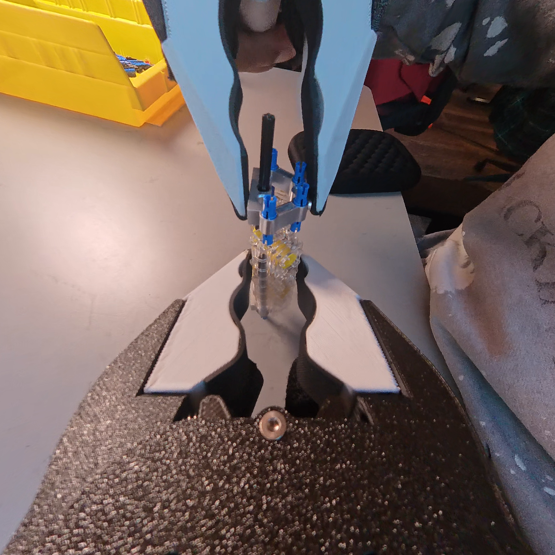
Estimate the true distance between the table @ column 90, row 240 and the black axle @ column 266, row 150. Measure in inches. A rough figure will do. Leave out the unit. 9
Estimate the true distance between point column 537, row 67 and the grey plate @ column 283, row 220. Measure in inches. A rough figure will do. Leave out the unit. 12
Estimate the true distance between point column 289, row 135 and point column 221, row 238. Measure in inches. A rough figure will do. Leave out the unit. 9
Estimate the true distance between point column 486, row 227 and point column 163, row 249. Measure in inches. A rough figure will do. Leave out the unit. 12
